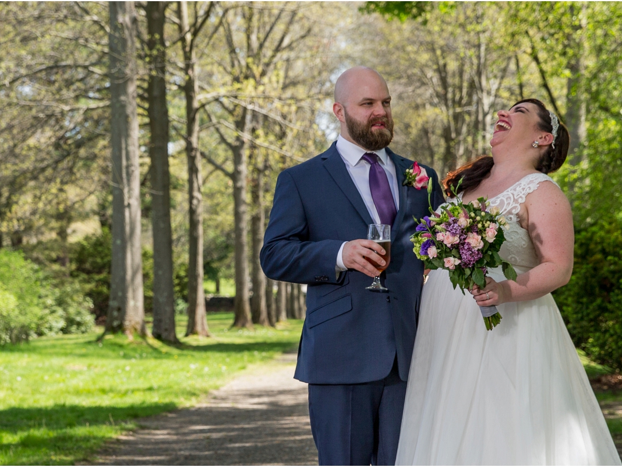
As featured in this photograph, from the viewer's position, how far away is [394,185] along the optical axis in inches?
143

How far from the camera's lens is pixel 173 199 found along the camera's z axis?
3273 cm

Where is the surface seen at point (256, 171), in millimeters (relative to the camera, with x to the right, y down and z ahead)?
(-1941, -2202, 24657)

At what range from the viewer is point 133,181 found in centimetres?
1397

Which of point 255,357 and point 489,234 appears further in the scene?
point 255,357

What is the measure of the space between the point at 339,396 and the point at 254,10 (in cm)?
1941

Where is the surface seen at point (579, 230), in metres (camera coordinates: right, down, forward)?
(3.73, -0.04, 9.52)

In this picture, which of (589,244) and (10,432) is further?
(589,244)

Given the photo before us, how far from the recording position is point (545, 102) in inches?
906

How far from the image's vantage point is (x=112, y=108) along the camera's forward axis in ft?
45.6

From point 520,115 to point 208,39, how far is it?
687 inches

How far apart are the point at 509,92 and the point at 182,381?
1663cm

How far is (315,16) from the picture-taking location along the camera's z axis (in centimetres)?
2253

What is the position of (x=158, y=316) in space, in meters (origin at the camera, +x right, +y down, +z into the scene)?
(-3.56, 1.95, 16.20)

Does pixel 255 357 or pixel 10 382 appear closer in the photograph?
pixel 10 382

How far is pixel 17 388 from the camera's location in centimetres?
930

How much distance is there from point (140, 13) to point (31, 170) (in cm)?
629

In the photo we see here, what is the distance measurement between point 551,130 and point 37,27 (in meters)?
14.0

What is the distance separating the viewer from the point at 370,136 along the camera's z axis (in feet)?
11.6

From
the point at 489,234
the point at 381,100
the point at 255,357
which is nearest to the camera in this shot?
the point at 489,234

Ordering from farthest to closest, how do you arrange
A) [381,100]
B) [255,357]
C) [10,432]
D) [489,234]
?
[255,357] → [10,432] → [381,100] → [489,234]

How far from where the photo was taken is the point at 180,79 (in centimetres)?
1893

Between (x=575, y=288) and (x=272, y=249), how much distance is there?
5934 mm
